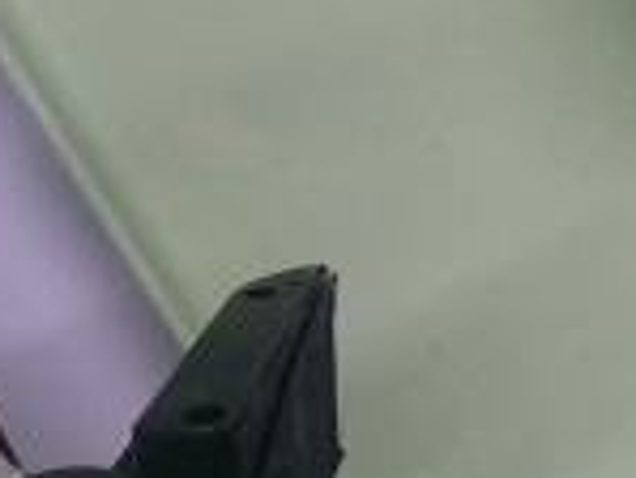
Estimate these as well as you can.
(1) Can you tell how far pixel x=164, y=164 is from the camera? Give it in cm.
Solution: Pixel x=164, y=164 sits about 22.9 cm away.
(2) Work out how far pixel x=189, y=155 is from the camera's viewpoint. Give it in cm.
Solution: I'd say 23.1 cm.
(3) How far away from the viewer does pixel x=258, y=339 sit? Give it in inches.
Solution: 3.5 in, roughly.
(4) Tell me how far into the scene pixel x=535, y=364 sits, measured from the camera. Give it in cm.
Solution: 23.1 cm from the camera.
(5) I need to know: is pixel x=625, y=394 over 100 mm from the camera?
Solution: yes
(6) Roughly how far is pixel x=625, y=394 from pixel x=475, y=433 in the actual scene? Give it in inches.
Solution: That's roughly 1.8 in.
